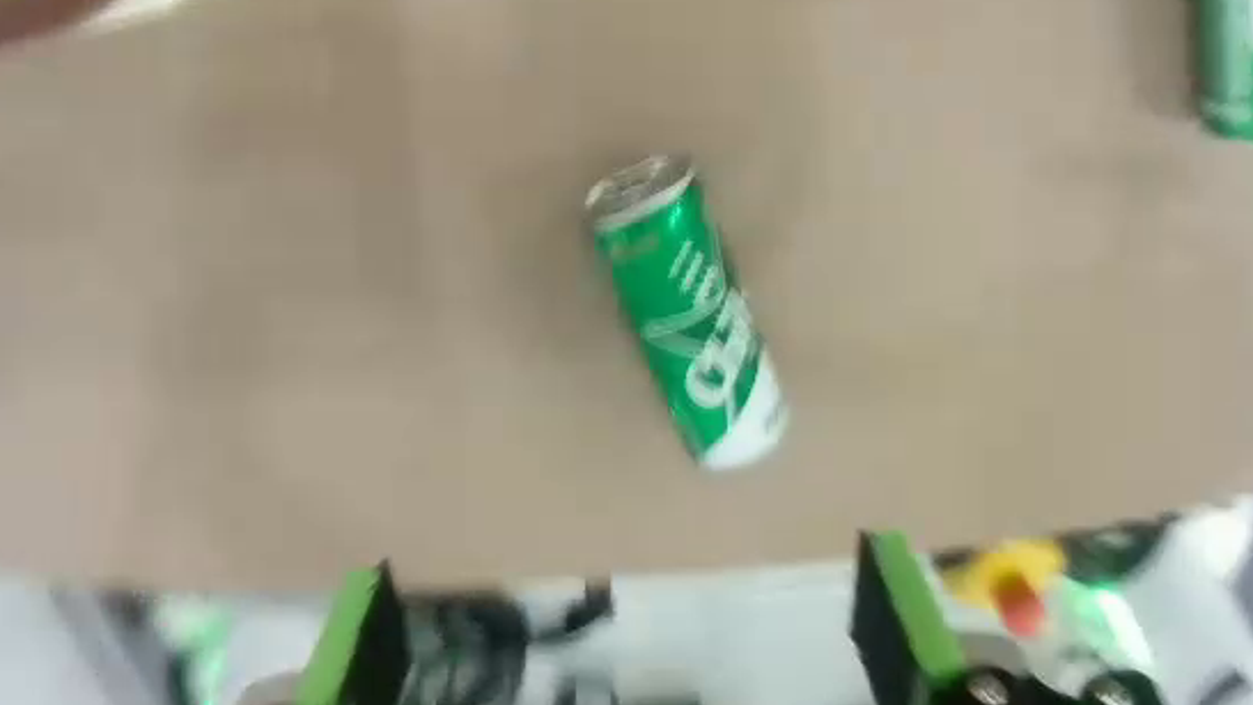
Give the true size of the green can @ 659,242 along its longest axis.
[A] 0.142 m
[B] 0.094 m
[A] 0.142 m
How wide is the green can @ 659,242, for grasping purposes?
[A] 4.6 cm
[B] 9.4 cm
[A] 4.6 cm
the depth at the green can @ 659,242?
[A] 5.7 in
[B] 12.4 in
[B] 12.4 in
